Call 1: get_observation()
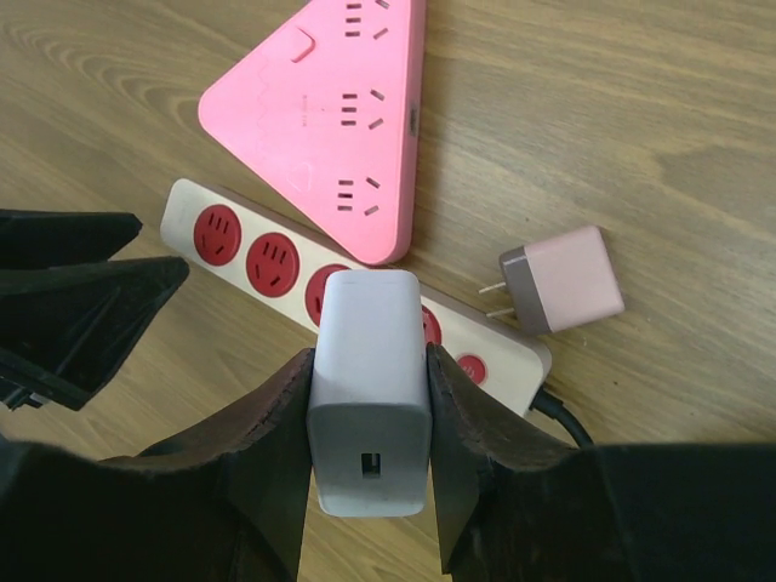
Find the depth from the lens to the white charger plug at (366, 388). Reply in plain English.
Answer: The camera is 117 millimetres from the white charger plug at (366, 388).
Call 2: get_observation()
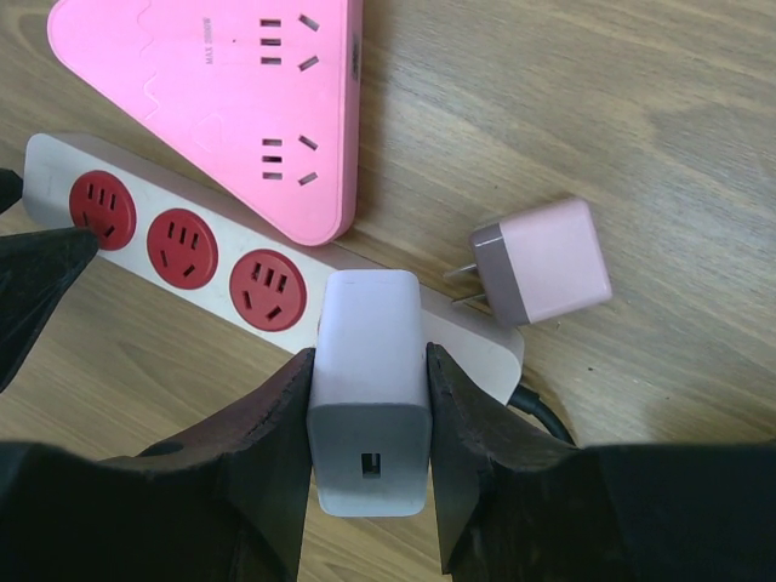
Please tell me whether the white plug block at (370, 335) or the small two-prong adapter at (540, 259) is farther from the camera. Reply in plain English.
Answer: The small two-prong adapter, it's more distant.
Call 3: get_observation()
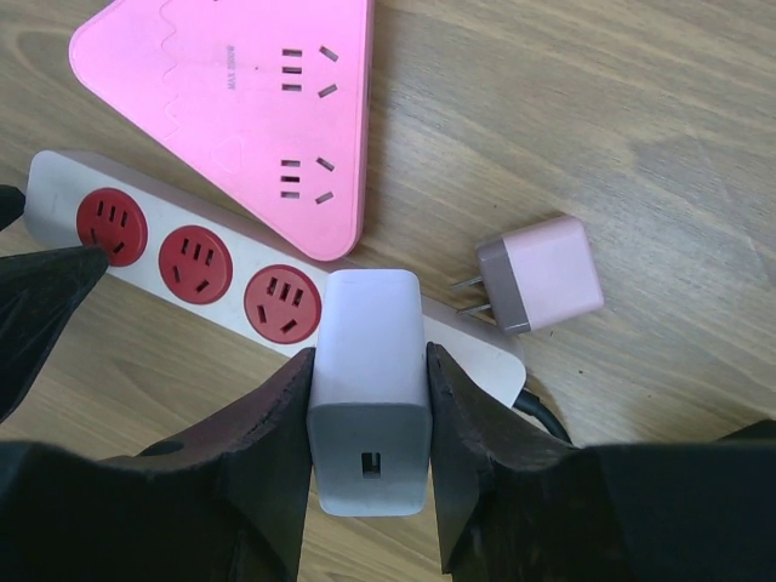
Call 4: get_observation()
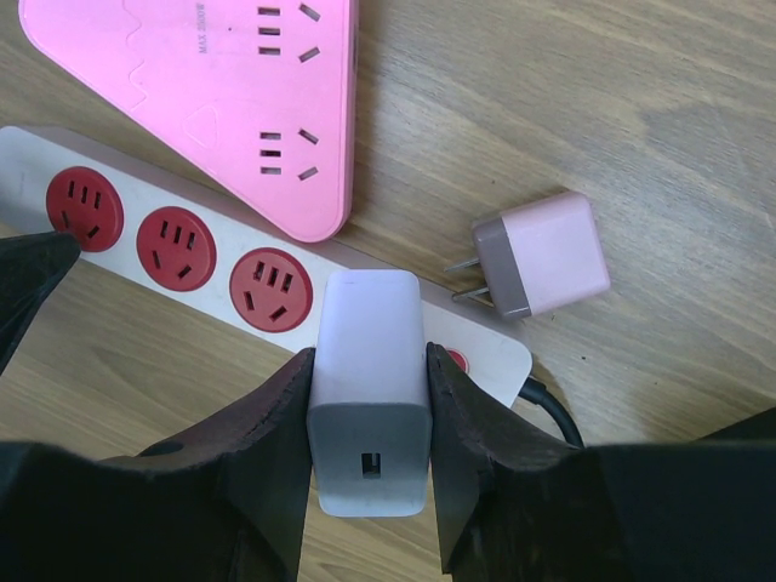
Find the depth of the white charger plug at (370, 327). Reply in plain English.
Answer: Its depth is about 137 millimetres.
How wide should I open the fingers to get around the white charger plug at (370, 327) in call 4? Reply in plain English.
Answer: Roughly 29 millimetres.
